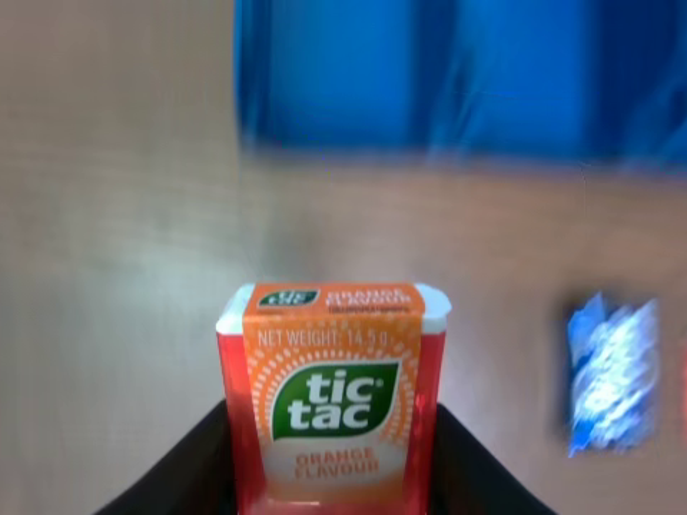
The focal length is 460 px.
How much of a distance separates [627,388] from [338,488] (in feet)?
0.92

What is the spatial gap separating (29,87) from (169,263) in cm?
12.9

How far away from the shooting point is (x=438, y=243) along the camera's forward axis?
28.5cm

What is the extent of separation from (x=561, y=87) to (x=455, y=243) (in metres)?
0.11

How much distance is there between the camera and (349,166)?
0.915 feet

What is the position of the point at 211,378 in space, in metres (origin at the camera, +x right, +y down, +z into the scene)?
(-0.077, 0.070, 0.267)

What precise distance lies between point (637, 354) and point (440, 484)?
28.0 cm

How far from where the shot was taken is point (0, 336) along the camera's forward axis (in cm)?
25.3

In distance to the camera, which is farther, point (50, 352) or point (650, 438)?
point (650, 438)

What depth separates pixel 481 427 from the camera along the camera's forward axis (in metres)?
0.28

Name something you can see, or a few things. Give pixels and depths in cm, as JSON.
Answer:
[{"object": "orange mint box", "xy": [334, 394], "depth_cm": 7.5}]

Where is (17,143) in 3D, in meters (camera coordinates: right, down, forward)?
(-0.186, -0.065, 0.256)

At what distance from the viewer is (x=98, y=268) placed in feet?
0.85

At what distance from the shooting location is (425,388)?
7.7 cm

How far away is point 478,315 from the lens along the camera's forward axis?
0.29 metres

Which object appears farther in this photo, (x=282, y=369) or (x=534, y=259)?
(x=534, y=259)

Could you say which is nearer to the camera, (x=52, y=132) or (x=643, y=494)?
(x=52, y=132)

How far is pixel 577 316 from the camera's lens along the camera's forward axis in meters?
0.29
